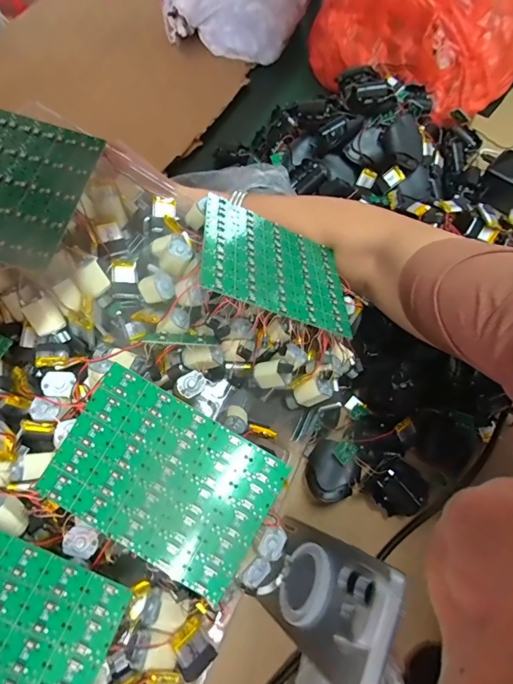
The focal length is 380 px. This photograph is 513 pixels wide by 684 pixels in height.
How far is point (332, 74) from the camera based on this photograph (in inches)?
25.44

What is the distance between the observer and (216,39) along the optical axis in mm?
702

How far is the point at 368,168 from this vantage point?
1.591 feet

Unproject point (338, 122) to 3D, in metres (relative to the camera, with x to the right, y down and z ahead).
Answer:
(0.099, -0.266, 0.461)

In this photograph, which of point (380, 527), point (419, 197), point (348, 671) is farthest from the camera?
point (419, 197)

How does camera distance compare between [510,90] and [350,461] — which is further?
[510,90]

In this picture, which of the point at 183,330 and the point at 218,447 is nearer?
the point at 218,447

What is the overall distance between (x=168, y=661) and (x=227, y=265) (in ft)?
0.835

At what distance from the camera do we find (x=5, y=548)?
22.2 centimetres

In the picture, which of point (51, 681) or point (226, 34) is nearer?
point (51, 681)

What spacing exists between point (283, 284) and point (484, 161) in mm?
447

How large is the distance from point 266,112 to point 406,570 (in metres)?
0.681

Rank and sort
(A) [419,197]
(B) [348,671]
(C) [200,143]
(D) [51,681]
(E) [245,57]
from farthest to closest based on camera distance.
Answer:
(E) [245,57] > (C) [200,143] > (A) [419,197] > (B) [348,671] > (D) [51,681]

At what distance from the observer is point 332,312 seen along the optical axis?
30.7cm

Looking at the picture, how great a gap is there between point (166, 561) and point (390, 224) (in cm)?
32.7

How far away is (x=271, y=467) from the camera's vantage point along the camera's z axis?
23.5cm

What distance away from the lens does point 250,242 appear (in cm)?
30.7

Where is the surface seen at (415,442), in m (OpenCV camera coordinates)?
(0.164, 0.104, 0.395)

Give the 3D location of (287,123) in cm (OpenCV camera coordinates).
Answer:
(4.5, -31.5, 55.1)

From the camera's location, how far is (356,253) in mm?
358

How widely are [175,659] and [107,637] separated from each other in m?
0.051

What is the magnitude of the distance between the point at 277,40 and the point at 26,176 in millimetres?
623

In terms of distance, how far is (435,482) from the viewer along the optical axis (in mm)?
384
